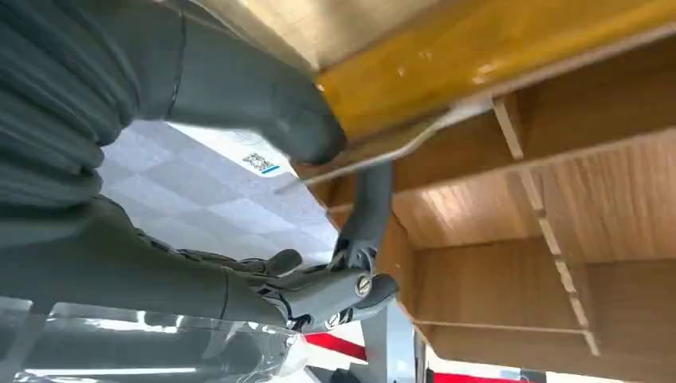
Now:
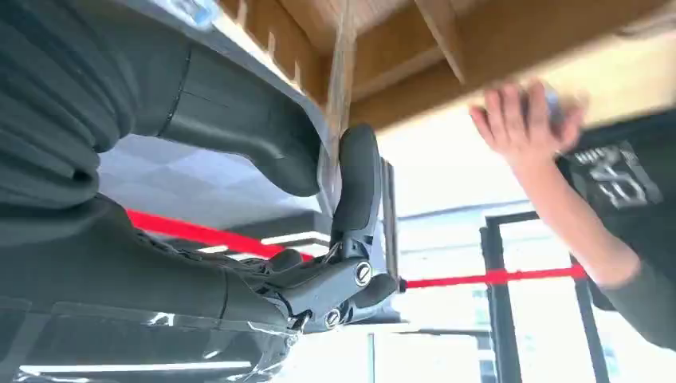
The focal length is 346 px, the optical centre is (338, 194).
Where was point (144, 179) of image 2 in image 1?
[183, 217]
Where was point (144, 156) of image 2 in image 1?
[188, 197]
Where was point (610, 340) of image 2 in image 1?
out of view
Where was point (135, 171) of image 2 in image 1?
[176, 208]
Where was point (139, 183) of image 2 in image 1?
[178, 220]
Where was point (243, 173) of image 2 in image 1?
[278, 224]
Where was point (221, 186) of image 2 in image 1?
[254, 232]
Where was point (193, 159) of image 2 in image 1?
[232, 206]
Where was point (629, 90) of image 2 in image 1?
out of view
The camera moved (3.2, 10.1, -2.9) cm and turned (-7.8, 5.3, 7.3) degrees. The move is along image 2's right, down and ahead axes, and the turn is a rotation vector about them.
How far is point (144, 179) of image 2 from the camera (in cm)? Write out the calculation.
In image 1: (183, 217)
Lens distortion: small
Without the rotation = (183, 217) rotated by (7.8, -5.3, -7.3) degrees = (145, 192)
Shift in y = 192 - 179 = 13 px
Pixels from centre = 192 - 194 = -2 px
Depth = (focal length · move down - pixels from centre · move ahead) / shift = (346 · 10.1 - (-2) · (-2.9)) / 13 = (3494.6 - 5.8) / 13 = 3488.8 / 13 = 268.4 cm
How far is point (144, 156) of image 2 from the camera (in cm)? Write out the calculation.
In image 1: (188, 197)
Lens distortion: small
Without the rotation = (188, 197) rotated by (7.8, -5.3, -7.3) degrees = (146, 171)
Shift in y = 171 - 156 = 15 px
Pixels from centre = 171 - 194 = -23 px
Depth = (focal length · move down - pixels from centre · move ahead) / shift = (346 · 10.1 - (-23) · (-2.9)) / 15 = (3494.6 - 66.7) / 15 = 3427.9 / 15 = 228.5 cm
